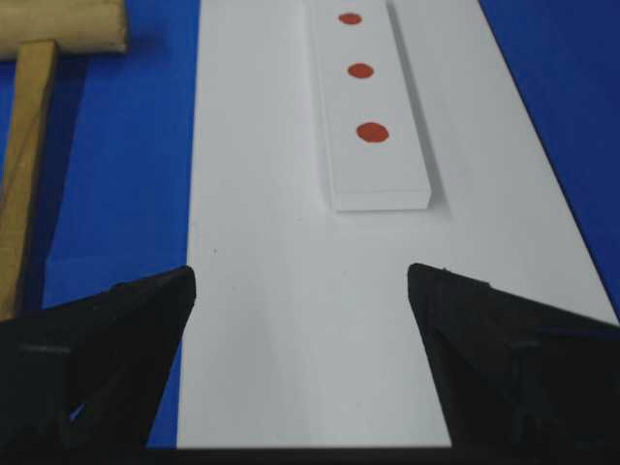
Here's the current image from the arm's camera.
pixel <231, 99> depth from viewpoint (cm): 42
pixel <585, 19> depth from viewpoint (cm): 49
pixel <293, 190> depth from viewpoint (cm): 37
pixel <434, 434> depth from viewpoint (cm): 28
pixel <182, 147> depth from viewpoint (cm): 39
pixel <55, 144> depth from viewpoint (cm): 39
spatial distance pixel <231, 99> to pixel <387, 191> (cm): 13
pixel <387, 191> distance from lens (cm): 35
